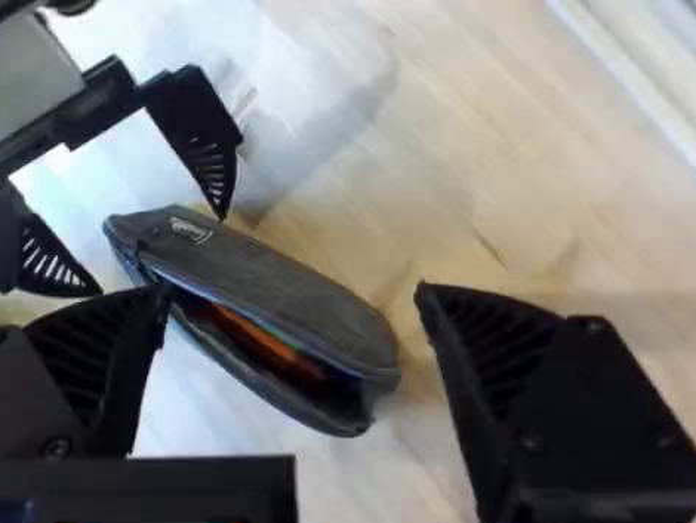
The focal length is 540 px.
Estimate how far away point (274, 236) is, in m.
0.430
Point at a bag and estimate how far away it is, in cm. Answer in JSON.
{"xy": [252, 289], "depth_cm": 34.9}
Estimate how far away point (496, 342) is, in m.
0.146
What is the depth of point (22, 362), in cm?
13.4
